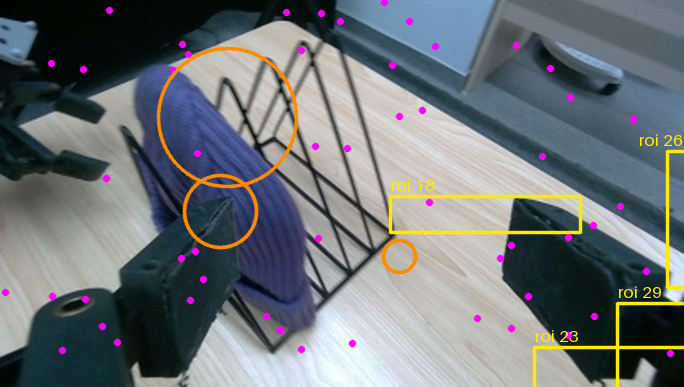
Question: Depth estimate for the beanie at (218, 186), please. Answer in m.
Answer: 0.196

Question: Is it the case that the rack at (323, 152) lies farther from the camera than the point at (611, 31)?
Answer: No

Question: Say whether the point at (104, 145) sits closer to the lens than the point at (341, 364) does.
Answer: No

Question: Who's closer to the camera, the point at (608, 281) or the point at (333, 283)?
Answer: point at (608, 281)

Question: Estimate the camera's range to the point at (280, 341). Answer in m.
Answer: 0.284

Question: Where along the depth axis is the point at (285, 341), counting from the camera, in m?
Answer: 0.285

